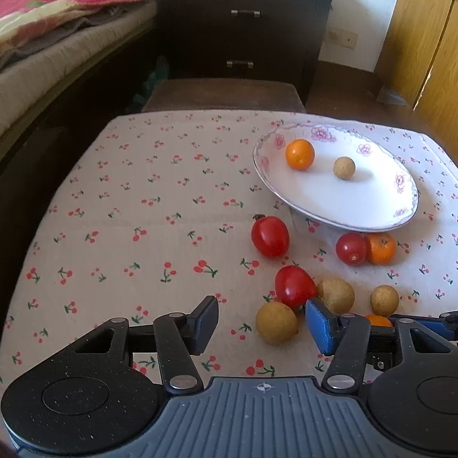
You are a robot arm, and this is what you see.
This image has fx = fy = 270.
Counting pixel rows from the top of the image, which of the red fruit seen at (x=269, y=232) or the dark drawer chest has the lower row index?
the dark drawer chest
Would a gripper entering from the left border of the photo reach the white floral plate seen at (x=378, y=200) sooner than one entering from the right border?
no
